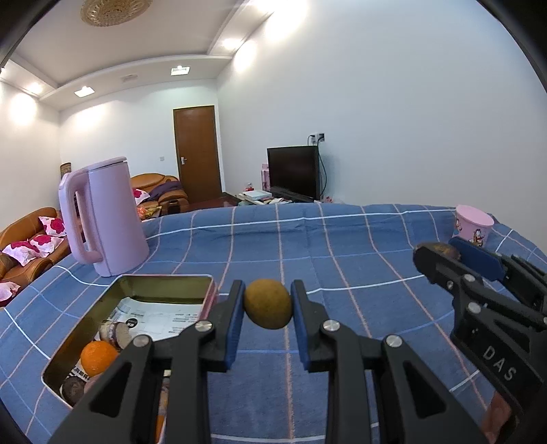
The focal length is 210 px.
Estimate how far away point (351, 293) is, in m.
0.249
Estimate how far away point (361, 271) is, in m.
0.293
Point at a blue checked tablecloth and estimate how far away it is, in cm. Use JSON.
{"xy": [342, 246], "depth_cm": 36.4}
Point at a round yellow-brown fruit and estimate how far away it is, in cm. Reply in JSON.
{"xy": [267, 303], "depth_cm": 10.0}
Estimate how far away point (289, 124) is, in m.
1.894
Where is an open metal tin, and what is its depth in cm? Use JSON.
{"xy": [164, 281], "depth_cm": 23.7}
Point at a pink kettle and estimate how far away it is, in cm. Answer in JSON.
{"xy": [104, 217], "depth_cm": 28.6}
